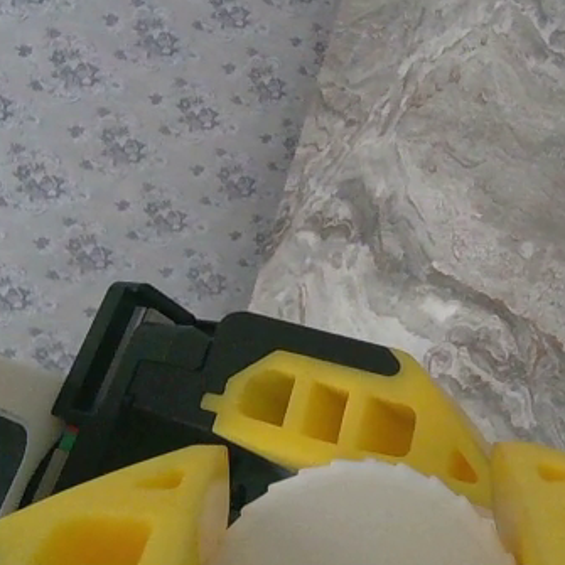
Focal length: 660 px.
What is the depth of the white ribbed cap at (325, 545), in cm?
8.0
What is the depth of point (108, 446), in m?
0.14
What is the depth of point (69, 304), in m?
0.67
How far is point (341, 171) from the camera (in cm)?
61.0
